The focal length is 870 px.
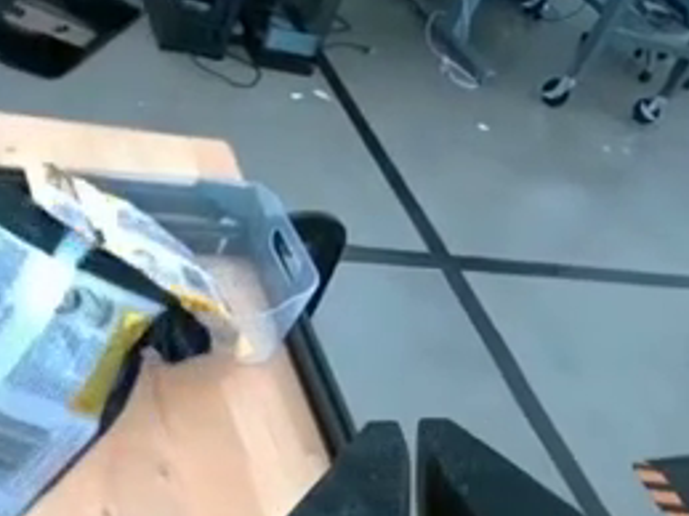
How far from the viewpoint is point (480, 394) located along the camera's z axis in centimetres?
211.0

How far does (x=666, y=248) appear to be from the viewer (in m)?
3.146

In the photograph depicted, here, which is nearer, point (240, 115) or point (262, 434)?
point (262, 434)

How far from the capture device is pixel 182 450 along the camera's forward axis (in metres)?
0.580

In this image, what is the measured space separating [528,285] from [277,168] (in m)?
0.831

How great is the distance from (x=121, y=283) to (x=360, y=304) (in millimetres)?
1957

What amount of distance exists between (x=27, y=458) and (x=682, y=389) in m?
2.473

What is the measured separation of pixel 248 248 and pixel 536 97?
327.8 centimetres

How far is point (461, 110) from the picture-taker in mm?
3452

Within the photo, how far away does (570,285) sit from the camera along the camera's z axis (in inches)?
106.26

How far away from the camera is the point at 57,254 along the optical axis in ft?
0.846

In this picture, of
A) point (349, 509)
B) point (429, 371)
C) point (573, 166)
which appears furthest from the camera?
point (573, 166)

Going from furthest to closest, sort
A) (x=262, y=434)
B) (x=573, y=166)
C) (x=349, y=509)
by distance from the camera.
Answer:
(x=573, y=166)
(x=262, y=434)
(x=349, y=509)

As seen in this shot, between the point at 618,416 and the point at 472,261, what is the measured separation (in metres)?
0.624

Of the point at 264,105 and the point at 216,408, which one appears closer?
the point at 216,408

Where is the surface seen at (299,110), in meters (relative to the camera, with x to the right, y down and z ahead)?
(-0.156, -0.496, 2.939)

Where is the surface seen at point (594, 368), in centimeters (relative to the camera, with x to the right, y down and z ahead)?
(69.4, 30.9, 239.3)

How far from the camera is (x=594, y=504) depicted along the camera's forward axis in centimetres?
196.1

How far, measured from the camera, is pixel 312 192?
8.397 ft

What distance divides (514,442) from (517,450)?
0.085 ft

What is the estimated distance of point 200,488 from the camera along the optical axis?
0.562m

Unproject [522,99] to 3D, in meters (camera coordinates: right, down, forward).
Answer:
(0.763, -0.676, 3.755)

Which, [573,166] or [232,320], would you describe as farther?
[573,166]
